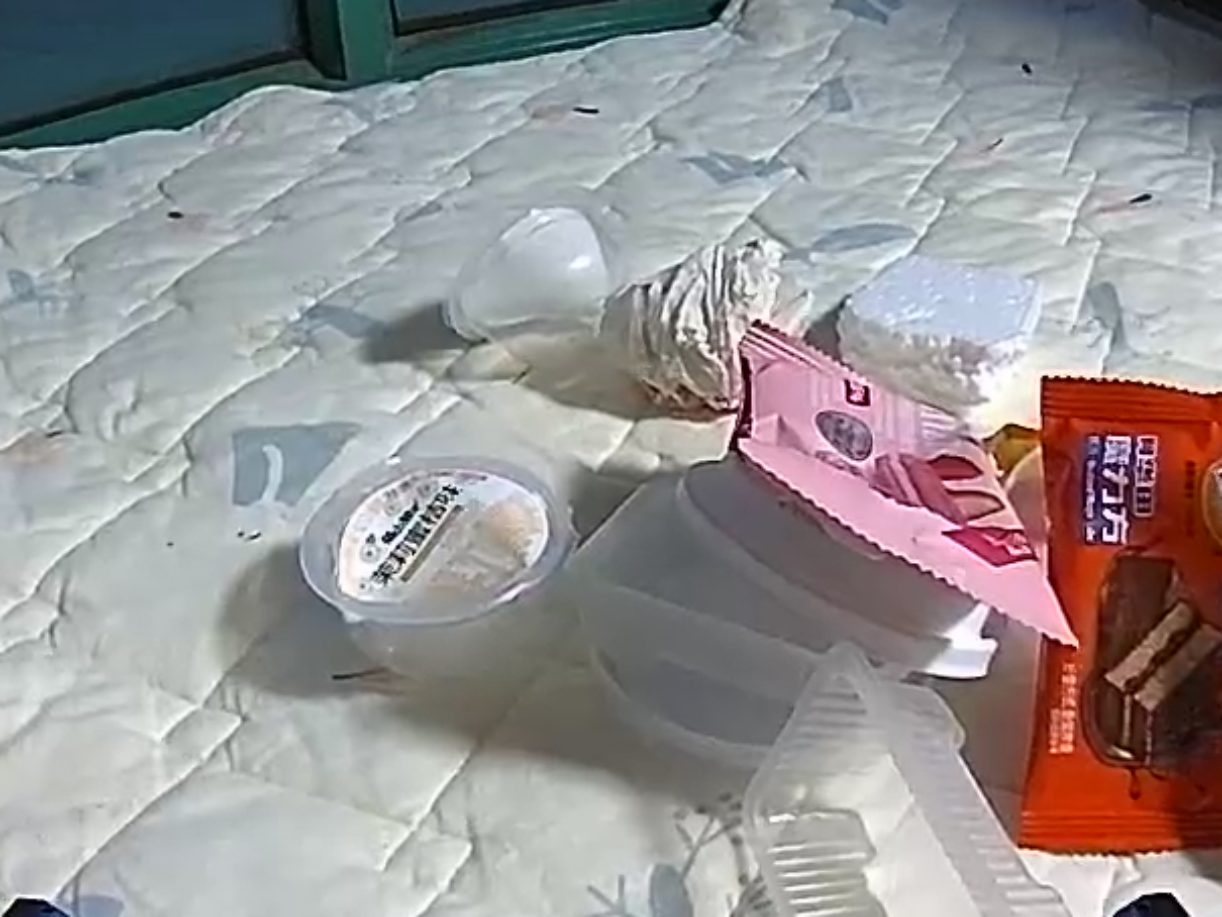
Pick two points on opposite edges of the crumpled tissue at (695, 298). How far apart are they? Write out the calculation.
Real span ≈ 5.7 cm
Edges: (651, 401), (720, 241)
Span in pixels = √((720 - 651)² + (401 - 241)²) = 174 px
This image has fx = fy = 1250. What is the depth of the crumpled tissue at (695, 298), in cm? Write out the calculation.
Depth = focal length × real span / span in pixels = 1250 × 5.7 / 174 = 40.9 cm
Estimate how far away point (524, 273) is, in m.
0.415
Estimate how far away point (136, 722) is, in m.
0.320
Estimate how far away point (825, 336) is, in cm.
45.1
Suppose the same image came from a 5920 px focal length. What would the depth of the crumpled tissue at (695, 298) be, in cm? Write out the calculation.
Depth = focal length × real span / span in pixels = 5920 × 5.7 / 174 = 193.9 cm
